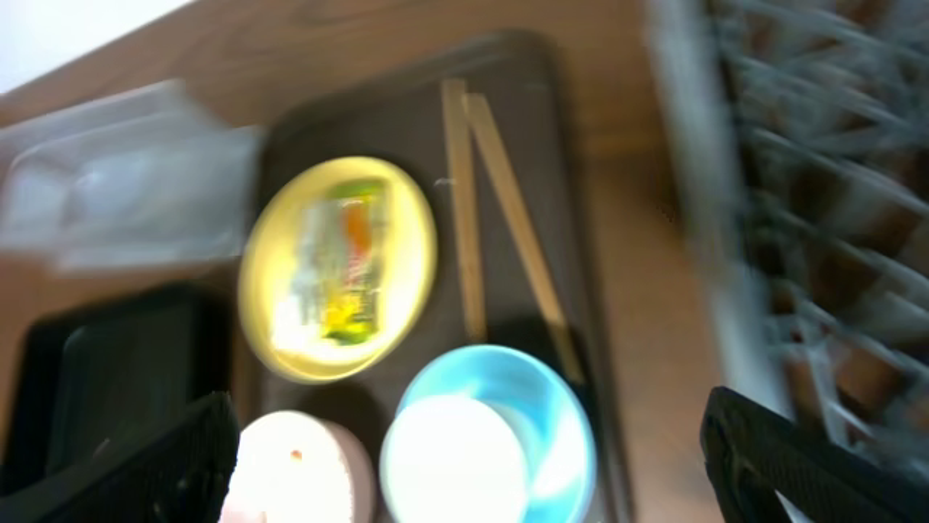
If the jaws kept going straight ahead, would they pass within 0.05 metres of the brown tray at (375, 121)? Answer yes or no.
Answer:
no
